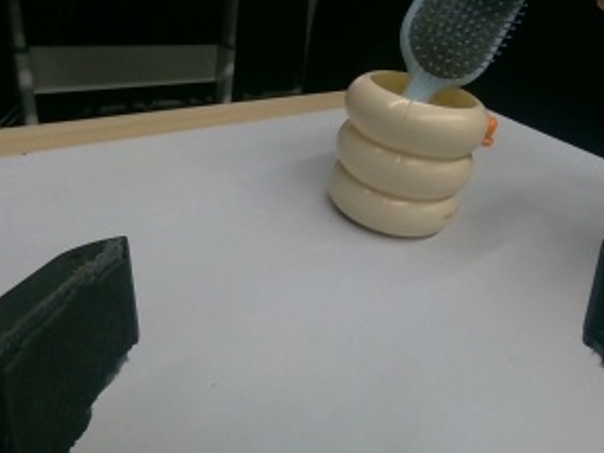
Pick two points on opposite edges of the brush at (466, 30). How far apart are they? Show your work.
Physical span ≈ 6.8 cm
Edges: (412, 0), (498, 48)
Apparent span = √((498 - 412)² + (48 - 0)²) = 98 px
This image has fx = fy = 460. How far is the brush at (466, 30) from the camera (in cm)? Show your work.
Distance = focal length × physical span / apparent span = 460 × 6.8 / 98 = 31.9 cm
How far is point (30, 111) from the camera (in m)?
1.47
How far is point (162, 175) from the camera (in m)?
0.36
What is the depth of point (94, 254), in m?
0.08
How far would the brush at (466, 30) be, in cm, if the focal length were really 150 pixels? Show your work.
Distance = focal length × physical span / apparent span = 150 × 6.8 / 98 = 10.4 cm
